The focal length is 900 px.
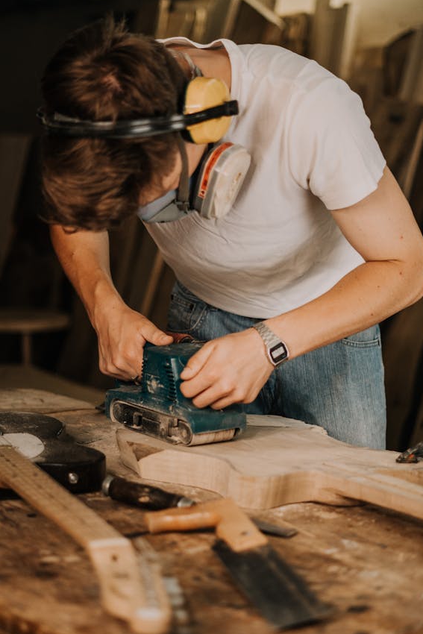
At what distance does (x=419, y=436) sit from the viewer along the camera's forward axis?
4035mm

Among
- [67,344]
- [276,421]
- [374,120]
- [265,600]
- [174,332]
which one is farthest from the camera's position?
[67,344]

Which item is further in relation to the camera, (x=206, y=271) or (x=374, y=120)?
(x=374, y=120)

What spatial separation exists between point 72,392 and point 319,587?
3.70 metres

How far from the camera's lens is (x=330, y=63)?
4.58 meters

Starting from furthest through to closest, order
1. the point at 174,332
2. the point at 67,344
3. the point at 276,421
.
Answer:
the point at 67,344 > the point at 174,332 > the point at 276,421

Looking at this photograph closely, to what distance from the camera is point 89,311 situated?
7.08ft

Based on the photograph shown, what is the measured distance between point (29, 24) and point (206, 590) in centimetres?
645

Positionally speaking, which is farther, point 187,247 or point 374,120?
point 374,120

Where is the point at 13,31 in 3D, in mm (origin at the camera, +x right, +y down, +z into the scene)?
(-1566, -2261, 7135)

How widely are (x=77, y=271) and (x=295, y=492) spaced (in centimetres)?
94

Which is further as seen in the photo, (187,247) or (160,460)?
(187,247)

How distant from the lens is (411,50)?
4.32 metres

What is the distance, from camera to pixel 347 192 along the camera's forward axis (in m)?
1.73

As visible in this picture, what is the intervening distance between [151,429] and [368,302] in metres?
0.51

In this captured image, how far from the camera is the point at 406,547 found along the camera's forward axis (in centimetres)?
142

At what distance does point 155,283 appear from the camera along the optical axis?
5106 millimetres

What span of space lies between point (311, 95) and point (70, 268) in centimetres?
83

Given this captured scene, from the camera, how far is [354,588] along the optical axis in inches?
49.2

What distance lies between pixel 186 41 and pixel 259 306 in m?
0.65

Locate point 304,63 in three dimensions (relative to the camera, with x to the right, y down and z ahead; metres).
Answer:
(0.19, -0.53, 1.86)

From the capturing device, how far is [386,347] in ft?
13.9

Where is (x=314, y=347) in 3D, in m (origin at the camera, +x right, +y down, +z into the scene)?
(0.21, 0.06, 1.80)
